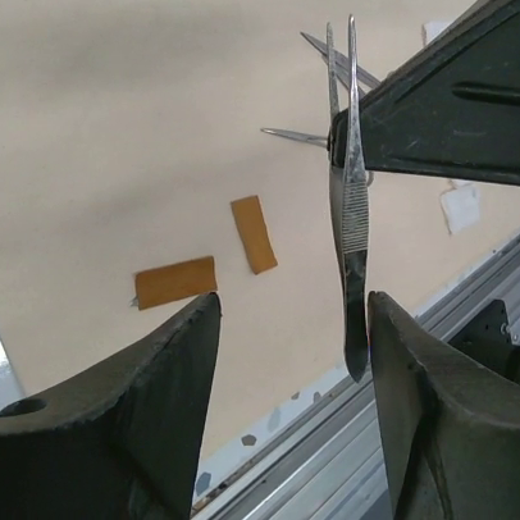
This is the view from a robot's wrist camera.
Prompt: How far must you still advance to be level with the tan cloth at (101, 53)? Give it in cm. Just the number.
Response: 19.0

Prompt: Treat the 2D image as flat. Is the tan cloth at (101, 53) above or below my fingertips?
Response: Above

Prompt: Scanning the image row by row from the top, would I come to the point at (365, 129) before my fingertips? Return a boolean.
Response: True

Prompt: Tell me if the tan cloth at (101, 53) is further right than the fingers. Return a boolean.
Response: False

